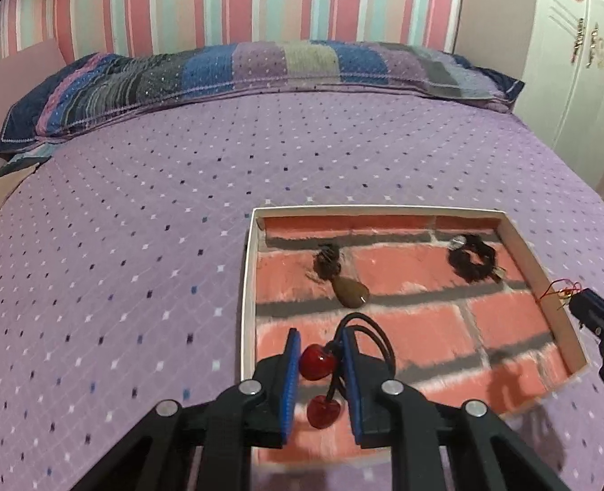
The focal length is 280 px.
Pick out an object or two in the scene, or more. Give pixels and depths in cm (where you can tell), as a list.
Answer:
- tray (509, 312): 23.4 cm
- cherry hair tie (318, 361)

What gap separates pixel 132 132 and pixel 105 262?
50.7cm

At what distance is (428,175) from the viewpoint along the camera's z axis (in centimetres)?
41.1

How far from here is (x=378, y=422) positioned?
6.1 cm

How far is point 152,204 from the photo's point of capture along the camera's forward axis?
35.9cm

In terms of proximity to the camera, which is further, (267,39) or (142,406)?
(267,39)

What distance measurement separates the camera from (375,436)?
0.058 meters

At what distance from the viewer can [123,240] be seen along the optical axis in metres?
0.310

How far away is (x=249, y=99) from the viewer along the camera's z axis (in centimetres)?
69.9

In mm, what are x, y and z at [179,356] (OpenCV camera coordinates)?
(-107, 94, 208)

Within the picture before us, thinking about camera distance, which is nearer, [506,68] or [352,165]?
[352,165]

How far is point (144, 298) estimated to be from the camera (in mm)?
249

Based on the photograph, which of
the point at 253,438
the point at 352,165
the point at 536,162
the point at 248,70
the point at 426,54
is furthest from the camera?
the point at 426,54

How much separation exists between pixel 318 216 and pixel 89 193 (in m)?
0.437

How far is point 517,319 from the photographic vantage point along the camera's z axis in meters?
0.226

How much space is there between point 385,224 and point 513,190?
0.325m

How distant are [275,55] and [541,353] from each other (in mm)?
950

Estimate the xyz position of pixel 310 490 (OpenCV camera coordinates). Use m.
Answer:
(0.003, 0.169, 0.136)
